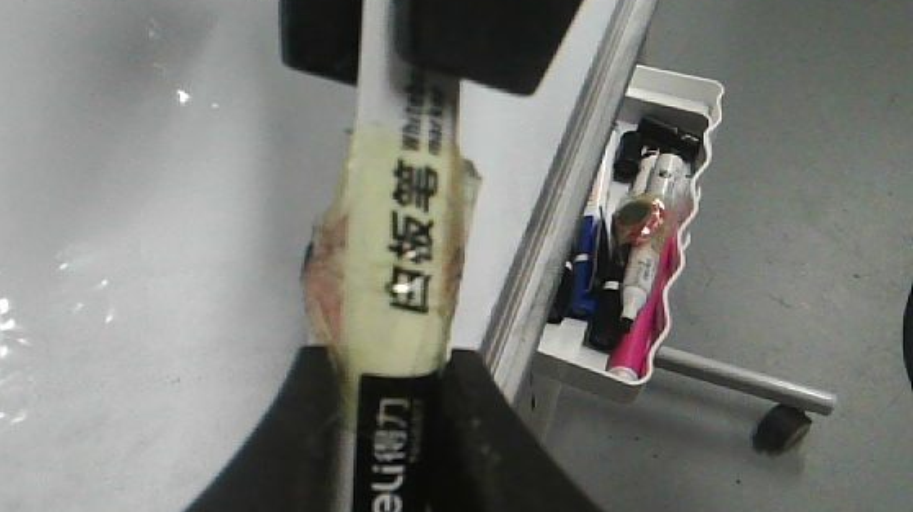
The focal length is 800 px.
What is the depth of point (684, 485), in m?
1.035
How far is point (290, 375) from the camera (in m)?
0.102
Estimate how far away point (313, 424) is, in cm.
9.0
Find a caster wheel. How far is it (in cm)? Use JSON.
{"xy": [782, 429], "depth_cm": 104.1}
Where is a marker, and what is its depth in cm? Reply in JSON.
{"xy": [398, 229], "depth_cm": 10.9}
